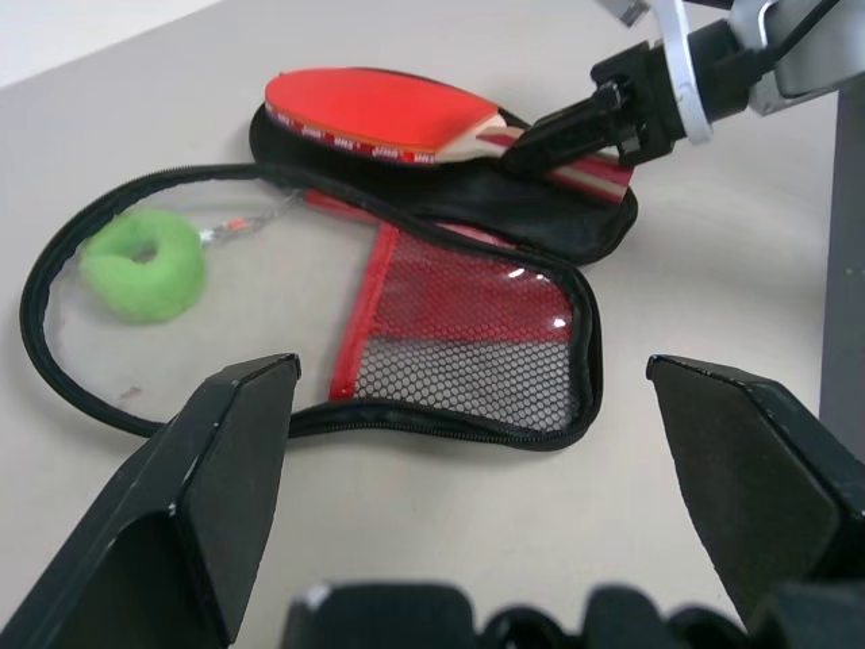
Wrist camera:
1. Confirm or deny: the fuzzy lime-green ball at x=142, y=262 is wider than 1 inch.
Yes.
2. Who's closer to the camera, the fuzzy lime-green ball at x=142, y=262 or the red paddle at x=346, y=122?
The fuzzy lime-green ball.
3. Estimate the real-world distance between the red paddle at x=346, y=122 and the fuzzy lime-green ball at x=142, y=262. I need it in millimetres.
137 millimetres.
